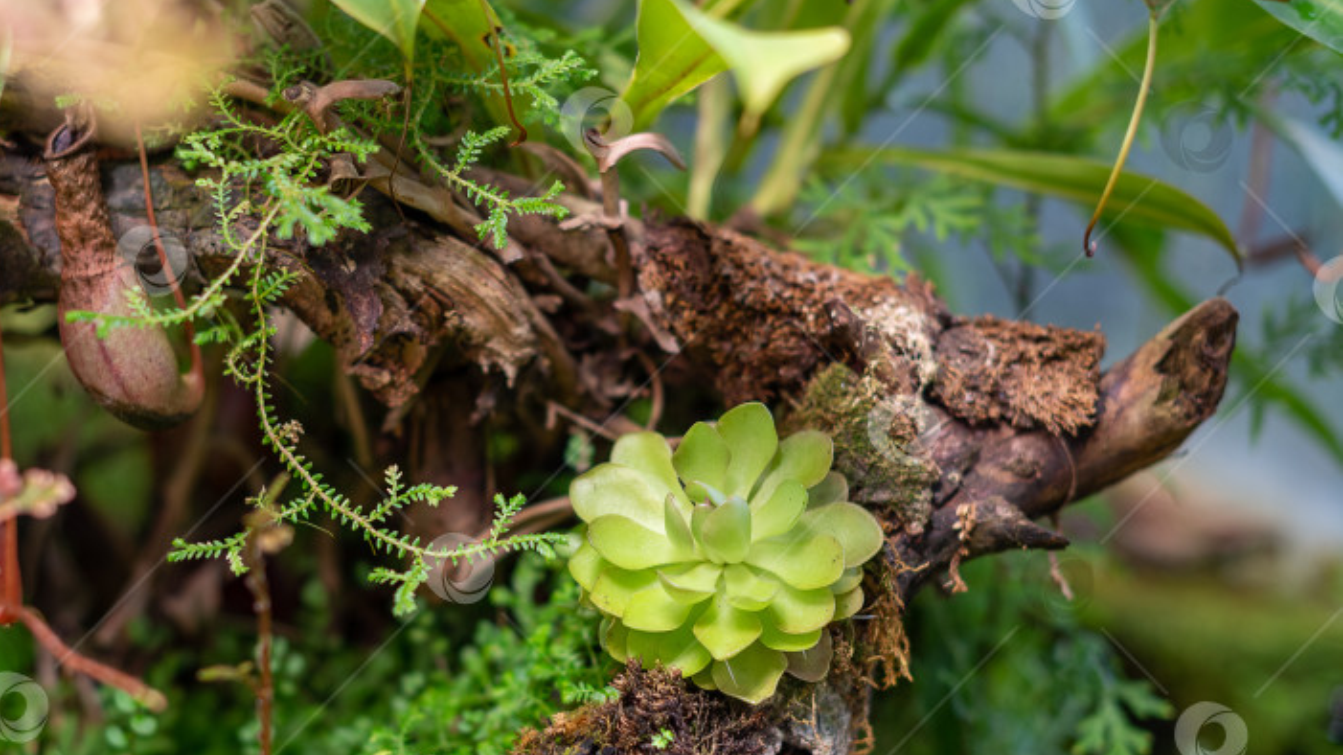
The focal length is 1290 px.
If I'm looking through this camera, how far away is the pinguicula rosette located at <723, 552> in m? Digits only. 0.297
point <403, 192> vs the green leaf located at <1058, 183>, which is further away green leaf located at <1058, 183>
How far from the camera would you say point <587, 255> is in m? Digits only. 0.351
